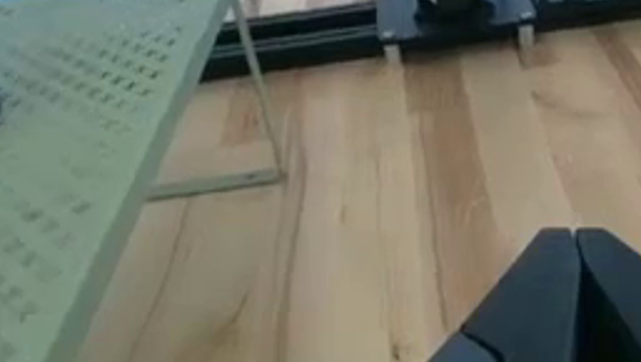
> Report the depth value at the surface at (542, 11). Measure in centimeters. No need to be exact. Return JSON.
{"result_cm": 65}
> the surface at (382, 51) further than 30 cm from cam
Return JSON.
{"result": true}
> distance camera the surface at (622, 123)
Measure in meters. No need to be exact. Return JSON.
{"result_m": 0.52}
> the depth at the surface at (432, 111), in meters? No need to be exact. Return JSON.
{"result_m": 0.59}
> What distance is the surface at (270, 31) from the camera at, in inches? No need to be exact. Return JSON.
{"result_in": 29}
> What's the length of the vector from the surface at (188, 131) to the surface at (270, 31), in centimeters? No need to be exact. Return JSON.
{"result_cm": 15}
